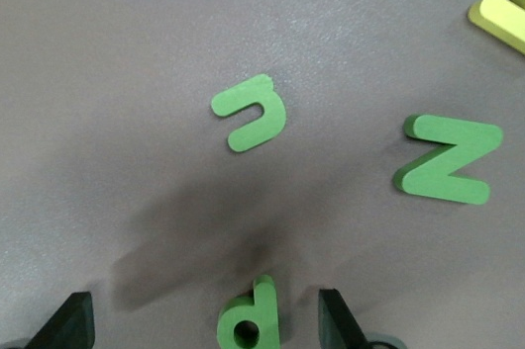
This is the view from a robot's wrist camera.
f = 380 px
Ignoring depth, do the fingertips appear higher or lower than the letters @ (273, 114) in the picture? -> Lower.
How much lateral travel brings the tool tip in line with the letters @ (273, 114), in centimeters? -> Right: 2.6 cm.
